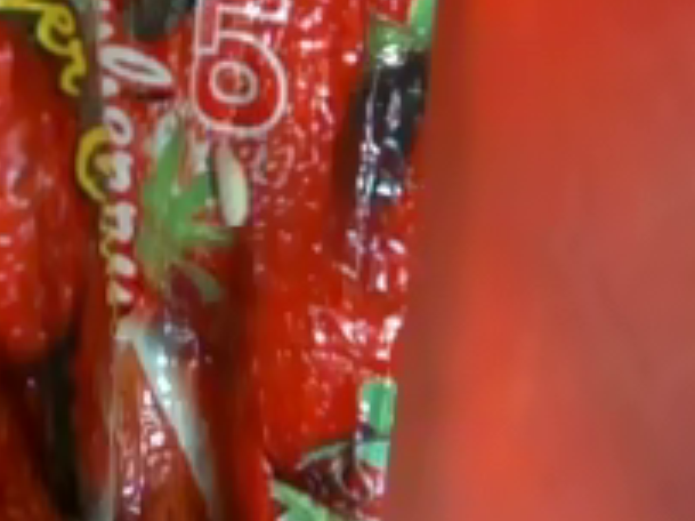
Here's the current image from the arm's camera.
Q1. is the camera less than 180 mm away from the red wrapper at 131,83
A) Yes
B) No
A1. A

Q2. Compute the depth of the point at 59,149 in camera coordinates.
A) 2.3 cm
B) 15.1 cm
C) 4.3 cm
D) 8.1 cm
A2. D

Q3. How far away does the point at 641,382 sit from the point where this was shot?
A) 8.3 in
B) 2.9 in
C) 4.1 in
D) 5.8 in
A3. C

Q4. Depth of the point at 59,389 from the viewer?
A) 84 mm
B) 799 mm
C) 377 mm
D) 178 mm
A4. A

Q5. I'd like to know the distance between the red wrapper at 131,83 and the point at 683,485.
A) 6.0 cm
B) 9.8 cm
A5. A

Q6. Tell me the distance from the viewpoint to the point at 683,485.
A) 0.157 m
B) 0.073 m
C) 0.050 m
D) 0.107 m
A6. D

